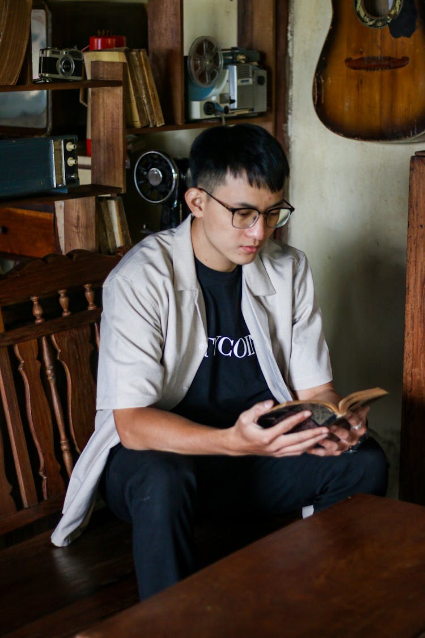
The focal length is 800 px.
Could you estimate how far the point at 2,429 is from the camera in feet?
6.90

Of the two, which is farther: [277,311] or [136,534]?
[277,311]

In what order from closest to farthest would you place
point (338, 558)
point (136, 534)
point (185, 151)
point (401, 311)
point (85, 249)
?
point (338, 558), point (136, 534), point (85, 249), point (401, 311), point (185, 151)

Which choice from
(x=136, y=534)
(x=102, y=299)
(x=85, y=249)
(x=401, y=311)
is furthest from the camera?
(x=401, y=311)

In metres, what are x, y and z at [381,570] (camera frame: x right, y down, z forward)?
(0.29, 0.44, 1.40)

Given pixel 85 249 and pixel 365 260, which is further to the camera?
pixel 365 260

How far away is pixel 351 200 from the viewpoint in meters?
3.01

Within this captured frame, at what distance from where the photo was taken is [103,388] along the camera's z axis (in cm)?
192

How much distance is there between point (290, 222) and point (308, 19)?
764mm

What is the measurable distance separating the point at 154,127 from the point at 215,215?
957mm

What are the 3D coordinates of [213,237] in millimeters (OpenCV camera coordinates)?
(2, -198, 1948)

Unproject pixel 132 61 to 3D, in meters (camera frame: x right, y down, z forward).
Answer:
(-0.26, -0.85, 2.65)

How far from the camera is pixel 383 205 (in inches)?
115

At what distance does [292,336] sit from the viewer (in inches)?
84.9

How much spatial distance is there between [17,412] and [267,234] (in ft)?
2.61

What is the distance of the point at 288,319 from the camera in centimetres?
213

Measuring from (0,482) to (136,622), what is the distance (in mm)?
910

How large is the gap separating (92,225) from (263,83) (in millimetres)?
1024

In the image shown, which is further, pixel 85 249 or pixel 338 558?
pixel 85 249

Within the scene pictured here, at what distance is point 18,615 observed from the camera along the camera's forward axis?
67.9 inches

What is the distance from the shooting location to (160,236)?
206 centimetres

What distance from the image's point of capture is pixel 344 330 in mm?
3160

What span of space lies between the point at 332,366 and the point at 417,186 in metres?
1.25
